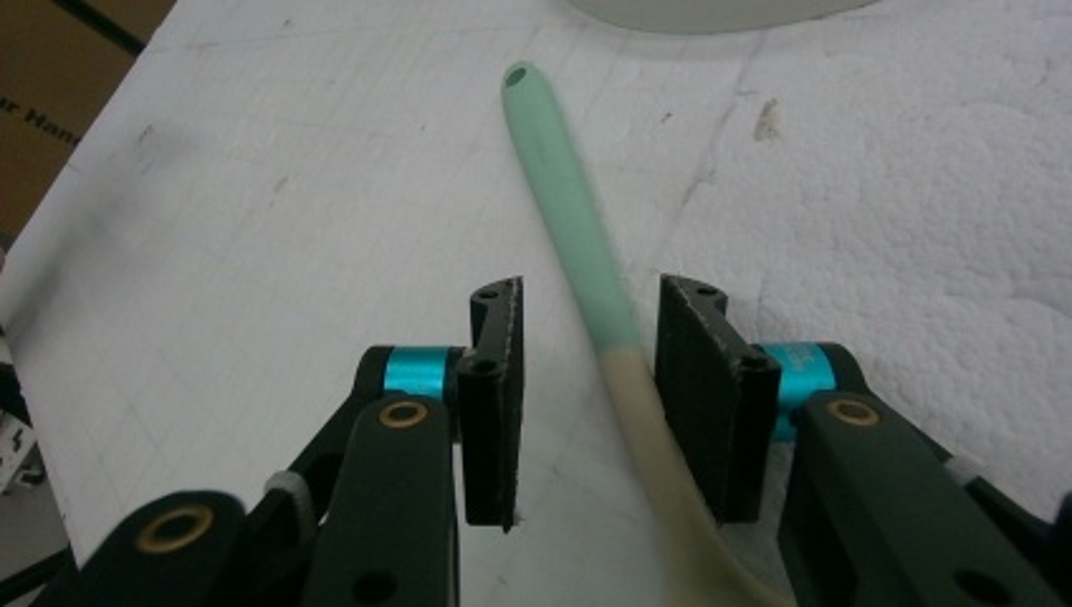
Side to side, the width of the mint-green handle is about 0.012 metres.
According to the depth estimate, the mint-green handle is 0.148 metres from the camera.
